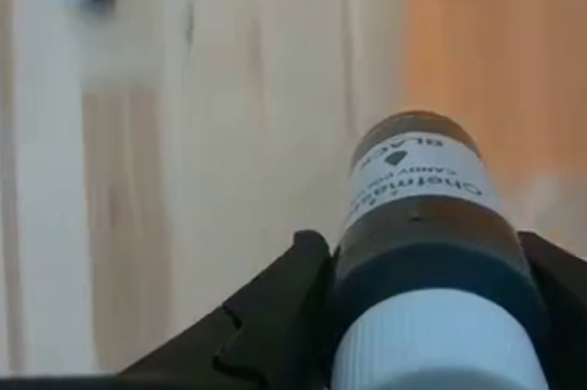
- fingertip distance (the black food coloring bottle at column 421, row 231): 3.2 cm
